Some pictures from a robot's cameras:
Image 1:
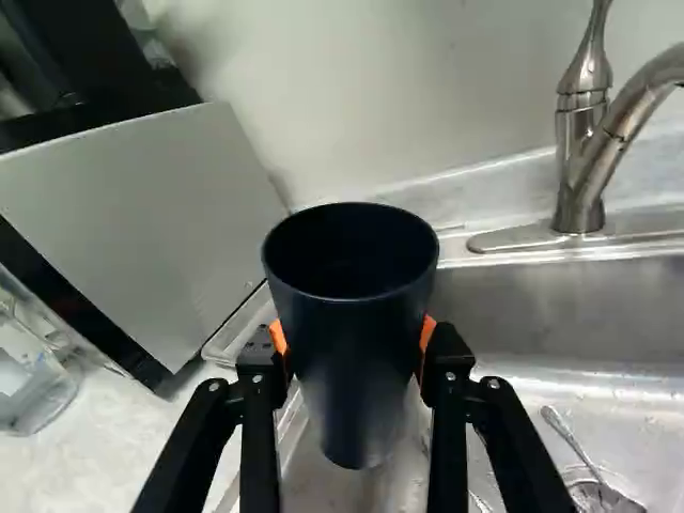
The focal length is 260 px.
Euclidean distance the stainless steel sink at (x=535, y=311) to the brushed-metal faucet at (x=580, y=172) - 0.179 meters.
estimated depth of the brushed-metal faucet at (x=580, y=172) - 0.265 meters.
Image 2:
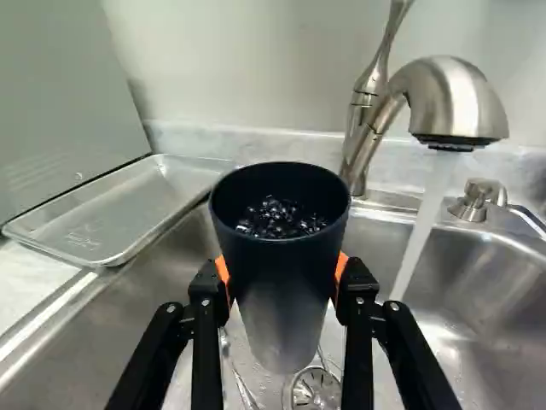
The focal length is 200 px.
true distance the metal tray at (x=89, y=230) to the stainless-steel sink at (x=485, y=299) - 0.623 meters.
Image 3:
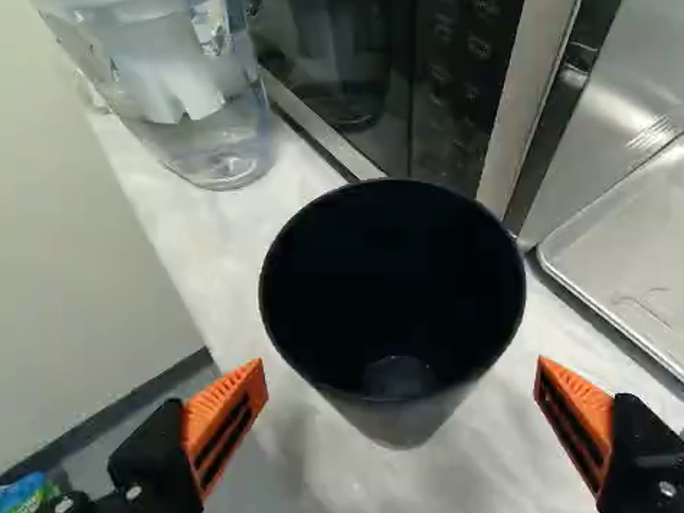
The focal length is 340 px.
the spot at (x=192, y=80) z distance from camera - 0.326 meters.
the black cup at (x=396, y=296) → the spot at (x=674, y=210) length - 0.326 meters.
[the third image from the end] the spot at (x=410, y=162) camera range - 0.452 meters.
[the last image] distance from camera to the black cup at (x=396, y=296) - 0.198 meters.
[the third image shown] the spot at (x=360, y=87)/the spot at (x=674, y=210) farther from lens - The spot at (x=674, y=210).
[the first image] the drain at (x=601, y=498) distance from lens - 0.276 meters.
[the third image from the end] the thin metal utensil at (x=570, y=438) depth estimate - 0.323 meters.
